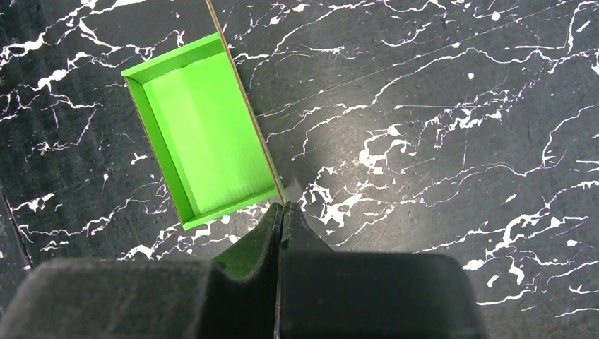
* **end effector tip to the bright green thin-card paper box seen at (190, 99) distance:** 15.4 cm.
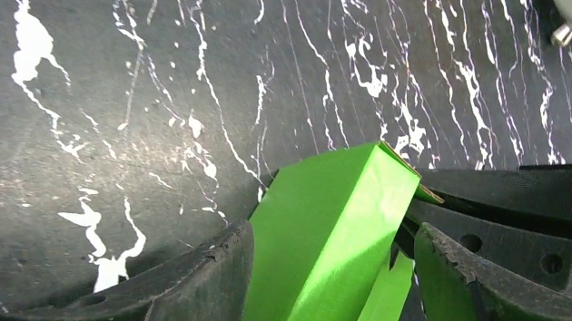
* **end effector tip to the bright green thin-card paper box seen at (325, 292) distance:** 2.5 cm.
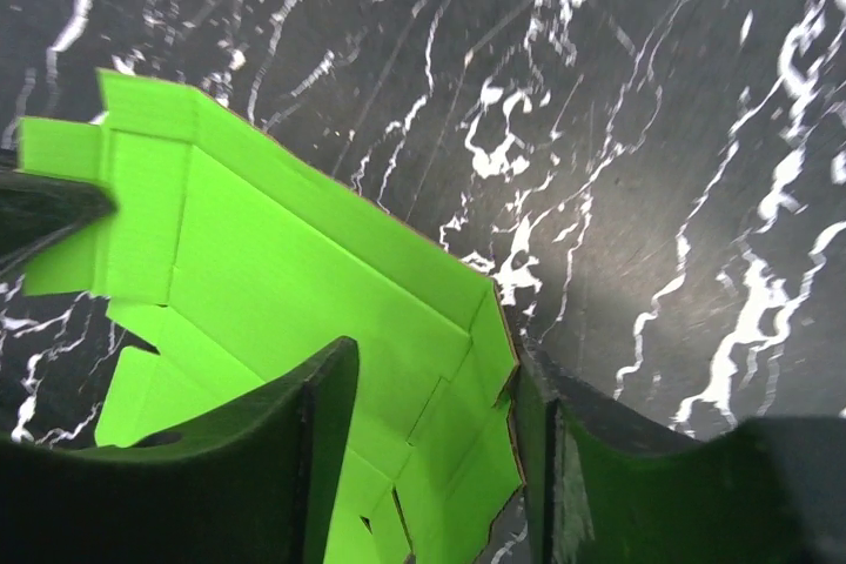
* **end effector tip to the bright green thin-card paper box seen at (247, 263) distance:** 9.1 cm.
